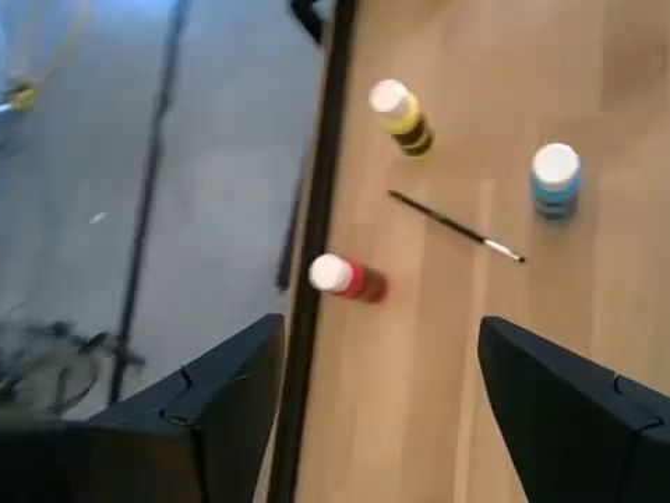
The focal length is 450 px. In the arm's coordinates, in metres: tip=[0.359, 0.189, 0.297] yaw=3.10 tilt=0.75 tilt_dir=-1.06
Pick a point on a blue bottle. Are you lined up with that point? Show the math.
Blue bottle: at (553, 180)
Spot straight below the gripper: (513, 366)
Gap right in the picture ≈ 0.046 m
Gap up in the picture ≈ 0.113 m
Picture right, in the arm's axes = (cos(yaw), sin(yaw)) = (cos(3.10), sin(3.10)) = (-0.999, 0.042)
Picture up, in the arm's axes = (-sin(yaw), cos(yaw)) = (-0.042, -0.999)
Move = gap right × picture right + gap up × picture up = 0.046 × (-0.999, 0.042) + 0.113 × (-0.042, -0.999) = (-0.051, -0.111) m
New position = tip + move = (0.359, 0.189) + (-0.051, -0.111) = (0.308, 0.078) m
Length of the move = √((-0.051)² + (-0.111)²) = 0.122 m
Lined up (within 0.02 m)? 0.122 ≥ 0.02, so no
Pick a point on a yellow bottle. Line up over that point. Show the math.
Yellow bottle: at (398, 115)
Spot straight below the gripper: (513, 366)
Gap right in the picture ≈ -0.057 m
Gap up in the picture ≈ 0.192 m
Picture right, in the arm's axes = (cos(yaw), sin(yaw)) = (cos(3.10), sin(3.10)) = (-0.999, 0.042)
Picture up, in the arm's axes = (-sin(yaw), cos(yaw)) = (-0.042, -0.999)
Move = gap right × picture right + gap up × picture up = -0.057 × (-0.999, 0.042) + 0.192 × (-0.042, -0.999) = (0.049, -0.194) m
New position = tip + move = (0.359, 0.189) + (0.049, -0.194) = (0.408, -0.005) m
Length of the move = √(0.049² + (-0.194)²) = 0.200 m
Lined up already (within 0.02 m)? 0.200 ≥ 0.02, so no
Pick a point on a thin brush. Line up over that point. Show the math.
Thin brush: at (455, 228)
Spot straight below the gripper: (513, 366)
Gap right in the picture ≈ -0.036 m
Gap up in the picture ≈ 0.121 m
Picture right, in the arm's axes = (cos(yaw), sin(yaw)) = (cos(3.10), sin(3.10)) = (-0.999, 0.042)
Picture up, in the arm's axes = (-sin(yaw), cos(yaw)) = (-0.042, -0.999)
Move = gap right × picture right + gap up × picture up = -0.036 × (-0.999, 0.042) + 0.121 × (-0.042, -0.999) = (0.031, -0.122) m
New position = tip + move = (0.359, 0.189) + (0.031, -0.122) = (0.390, 0.067) m
Length of the move = √(0.031² + (-0.122)²) = 0.126 m
Lined up already (within 0.02 m)? 0.126 ≥ 0.02, so no
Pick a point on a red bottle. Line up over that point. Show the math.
Red bottle: at (346, 277)
Spot straight below the gripper: (513, 366)
Gap right in the picture ≈ -0.105 m
Gap up in the picture ≈ 0.067 m
Picture right, in the arm's axes = (cos(yaw), sin(yaw)) = (cos(3.10), sin(3.10)) = (-0.999, 0.042)
Picture up, in the arm's axes = (-sin(yaw), cos(yaw)) = (-0.042, -0.999)
Move = gap right × picture right + gap up × picture up = -0.105 × (-0.999, 0.042) + 0.067 × (-0.042, -0.999) = (0.102, -0.071) m
New position = tip + move = (0.359, 0.189) + (0.102, -0.071) = (0.461, 0.118) m
Length of the move = √(0.102² + (-0.071)²) = 0.124 m
Lined up already (within 0.02 m)? 0.124 ≥ 0.02, so no
